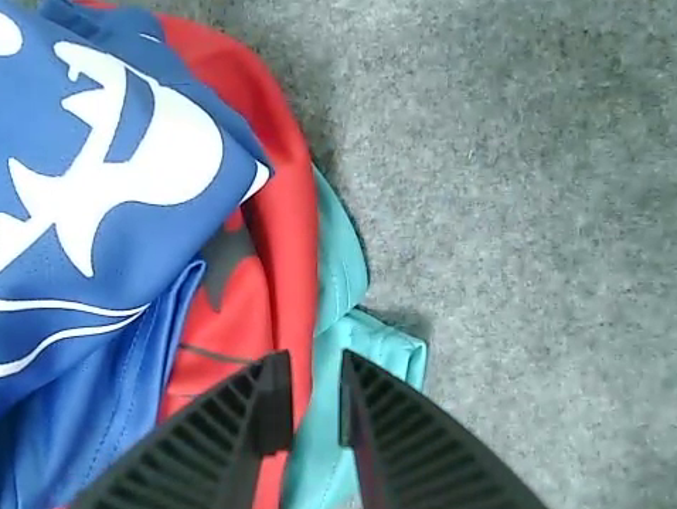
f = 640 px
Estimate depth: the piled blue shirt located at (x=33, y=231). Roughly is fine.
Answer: approximately 6 in
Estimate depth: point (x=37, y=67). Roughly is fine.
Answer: approximately 6 in
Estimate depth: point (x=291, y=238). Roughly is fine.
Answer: approximately 9 in
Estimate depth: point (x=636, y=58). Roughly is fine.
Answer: approximately 9 in
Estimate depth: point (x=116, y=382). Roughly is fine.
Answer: approximately 9 in
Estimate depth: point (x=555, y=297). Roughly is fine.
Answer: approximately 10 in
